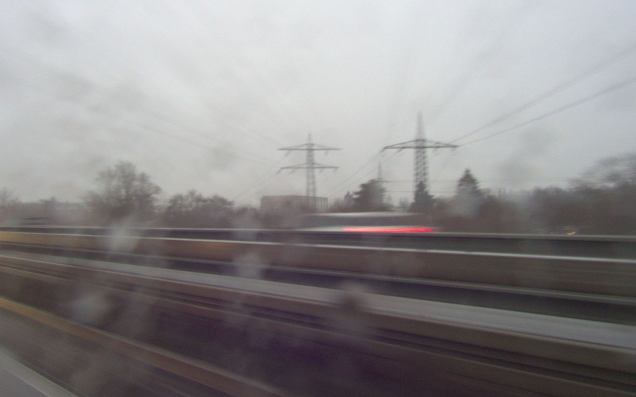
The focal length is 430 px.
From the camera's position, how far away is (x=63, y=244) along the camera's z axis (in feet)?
20.5

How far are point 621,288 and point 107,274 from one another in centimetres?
1020

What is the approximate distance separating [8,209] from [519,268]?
73628mm

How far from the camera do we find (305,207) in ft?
17.2

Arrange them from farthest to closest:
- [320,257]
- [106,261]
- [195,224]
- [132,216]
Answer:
1. [132,216]
2. [195,224]
3. [106,261]
4. [320,257]

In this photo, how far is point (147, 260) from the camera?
7.30 m

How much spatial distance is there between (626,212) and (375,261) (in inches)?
76.9

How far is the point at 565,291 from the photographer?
2600 millimetres

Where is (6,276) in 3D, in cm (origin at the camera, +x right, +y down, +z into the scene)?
(-671, 164, 869)

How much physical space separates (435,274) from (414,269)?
0.45ft

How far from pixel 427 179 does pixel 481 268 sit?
1415 millimetres

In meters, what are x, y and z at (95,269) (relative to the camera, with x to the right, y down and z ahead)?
(-6.00, 1.86, 11.10)

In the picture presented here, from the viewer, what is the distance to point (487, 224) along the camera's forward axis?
399 cm

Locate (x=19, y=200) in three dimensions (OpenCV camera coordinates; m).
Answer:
(-44.58, 0.29, 60.61)

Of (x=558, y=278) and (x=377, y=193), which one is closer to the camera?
(x=558, y=278)

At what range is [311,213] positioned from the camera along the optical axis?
5137mm

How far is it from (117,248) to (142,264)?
215 cm

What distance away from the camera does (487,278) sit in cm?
278

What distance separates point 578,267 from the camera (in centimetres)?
253

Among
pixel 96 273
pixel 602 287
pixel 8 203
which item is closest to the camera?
pixel 602 287

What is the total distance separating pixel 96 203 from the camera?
230 ft

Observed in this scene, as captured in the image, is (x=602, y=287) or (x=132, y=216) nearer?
(x=602, y=287)

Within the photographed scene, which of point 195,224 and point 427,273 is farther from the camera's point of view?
point 195,224
